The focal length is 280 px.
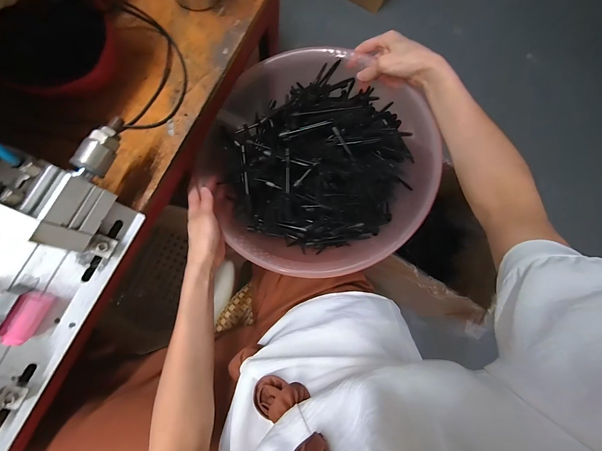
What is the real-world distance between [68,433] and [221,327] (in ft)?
0.823

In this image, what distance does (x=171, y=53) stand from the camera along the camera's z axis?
14.24 inches

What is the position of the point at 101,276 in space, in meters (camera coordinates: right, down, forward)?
(-0.225, 0.059, 0.316)

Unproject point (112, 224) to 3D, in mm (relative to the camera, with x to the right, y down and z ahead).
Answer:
(-214, -1, 318)

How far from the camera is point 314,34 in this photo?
55.71 inches

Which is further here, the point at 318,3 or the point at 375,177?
the point at 318,3

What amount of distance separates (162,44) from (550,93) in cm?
172.6

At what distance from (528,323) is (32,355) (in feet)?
1.548

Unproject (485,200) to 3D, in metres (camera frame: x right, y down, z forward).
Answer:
(0.234, -0.032, 0.352)

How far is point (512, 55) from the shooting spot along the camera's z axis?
56.41 inches

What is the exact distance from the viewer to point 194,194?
411 millimetres

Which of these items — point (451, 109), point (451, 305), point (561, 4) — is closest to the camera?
point (451, 109)

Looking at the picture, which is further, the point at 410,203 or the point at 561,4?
the point at 561,4

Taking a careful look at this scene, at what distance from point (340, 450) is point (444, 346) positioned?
69.0 centimetres

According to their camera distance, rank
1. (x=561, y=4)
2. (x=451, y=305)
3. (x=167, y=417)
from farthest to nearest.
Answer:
(x=561, y=4)
(x=451, y=305)
(x=167, y=417)

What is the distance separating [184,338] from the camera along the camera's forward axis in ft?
1.135

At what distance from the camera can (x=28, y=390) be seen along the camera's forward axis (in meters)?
0.288

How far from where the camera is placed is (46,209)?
0.244 meters

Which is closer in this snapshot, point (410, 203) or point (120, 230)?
point (120, 230)

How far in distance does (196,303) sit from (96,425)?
234 millimetres

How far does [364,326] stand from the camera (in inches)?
15.21

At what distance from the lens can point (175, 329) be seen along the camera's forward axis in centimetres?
35.0

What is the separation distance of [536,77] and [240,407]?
74.24 inches
